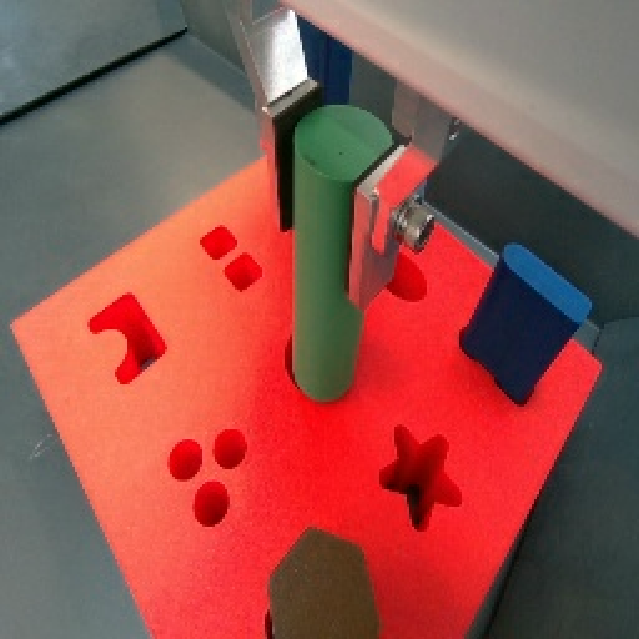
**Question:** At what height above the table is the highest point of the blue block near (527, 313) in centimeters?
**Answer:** 9.6 centimetres.

